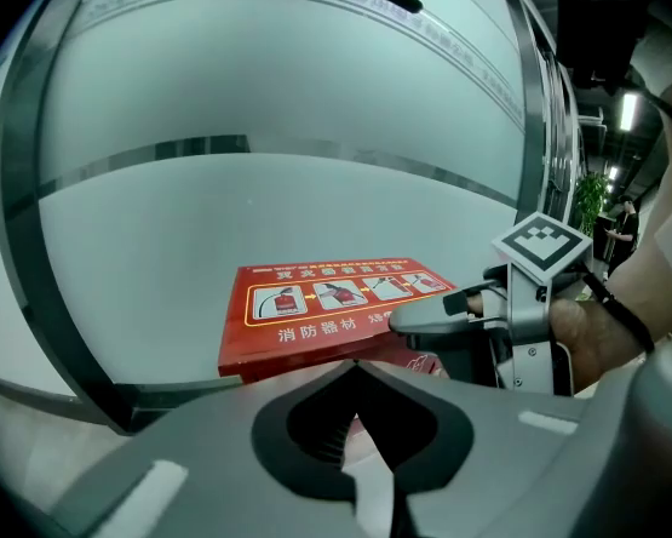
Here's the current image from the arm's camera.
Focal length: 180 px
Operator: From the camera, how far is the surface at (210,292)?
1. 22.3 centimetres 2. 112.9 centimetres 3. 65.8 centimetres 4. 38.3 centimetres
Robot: 4
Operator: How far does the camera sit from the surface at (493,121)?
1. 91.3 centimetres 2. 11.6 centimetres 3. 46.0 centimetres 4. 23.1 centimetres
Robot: 3
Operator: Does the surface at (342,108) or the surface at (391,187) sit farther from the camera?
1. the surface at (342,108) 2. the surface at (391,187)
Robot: 2
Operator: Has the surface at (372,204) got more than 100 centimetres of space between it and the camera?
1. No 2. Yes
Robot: 1
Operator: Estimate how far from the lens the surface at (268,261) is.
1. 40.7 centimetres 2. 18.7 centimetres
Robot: 1
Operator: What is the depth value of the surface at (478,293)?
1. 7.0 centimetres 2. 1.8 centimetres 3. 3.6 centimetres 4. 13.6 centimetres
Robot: 4
